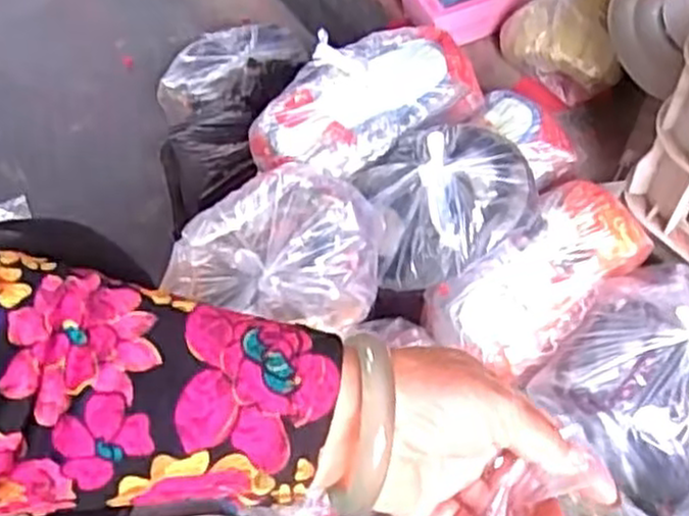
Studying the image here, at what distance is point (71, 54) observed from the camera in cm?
110.1

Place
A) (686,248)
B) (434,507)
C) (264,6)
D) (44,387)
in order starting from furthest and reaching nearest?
(264,6) > (686,248) > (434,507) > (44,387)

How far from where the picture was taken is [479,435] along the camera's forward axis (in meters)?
0.335

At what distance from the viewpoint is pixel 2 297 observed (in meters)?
0.307

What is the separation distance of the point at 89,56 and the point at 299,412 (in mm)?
914

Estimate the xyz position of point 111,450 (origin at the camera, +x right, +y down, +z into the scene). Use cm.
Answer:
(-8.7, 7.1, 30.1)

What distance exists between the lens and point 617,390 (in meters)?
0.545

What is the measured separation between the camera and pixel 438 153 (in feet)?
1.910

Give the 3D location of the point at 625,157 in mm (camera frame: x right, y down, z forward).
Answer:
(247, -89, 675)

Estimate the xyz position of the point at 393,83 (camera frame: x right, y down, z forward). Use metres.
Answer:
(0.041, -0.145, 0.636)

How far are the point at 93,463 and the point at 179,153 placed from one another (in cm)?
53.5

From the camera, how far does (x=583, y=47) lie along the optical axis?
2.244 feet

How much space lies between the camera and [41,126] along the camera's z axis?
1005mm

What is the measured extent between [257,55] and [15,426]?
696mm

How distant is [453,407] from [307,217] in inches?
10.23

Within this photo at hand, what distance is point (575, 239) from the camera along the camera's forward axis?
1.994 ft

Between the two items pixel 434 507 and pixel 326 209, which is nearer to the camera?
pixel 434 507

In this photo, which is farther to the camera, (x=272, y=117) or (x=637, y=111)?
(x=637, y=111)

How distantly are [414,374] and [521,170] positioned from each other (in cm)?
31.3

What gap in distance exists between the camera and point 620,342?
1.850 ft

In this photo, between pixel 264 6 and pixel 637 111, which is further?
pixel 264 6

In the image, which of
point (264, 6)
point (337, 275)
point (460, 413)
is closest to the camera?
point (460, 413)

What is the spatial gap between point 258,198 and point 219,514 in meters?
0.317
